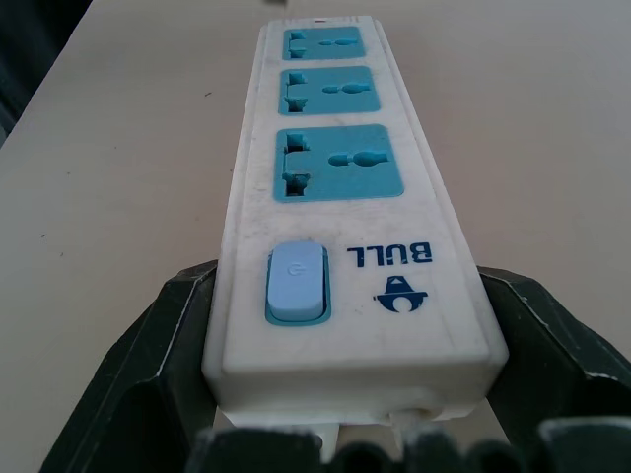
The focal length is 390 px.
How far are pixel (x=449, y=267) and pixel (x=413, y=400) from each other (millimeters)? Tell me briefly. The distance is about 27 mm.
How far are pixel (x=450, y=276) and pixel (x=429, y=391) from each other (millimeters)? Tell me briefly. The distance is about 23 mm.
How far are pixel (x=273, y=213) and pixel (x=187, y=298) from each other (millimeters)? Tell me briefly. The distance is about 30 mm.
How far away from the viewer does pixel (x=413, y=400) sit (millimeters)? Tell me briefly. Maybe 76 mm.
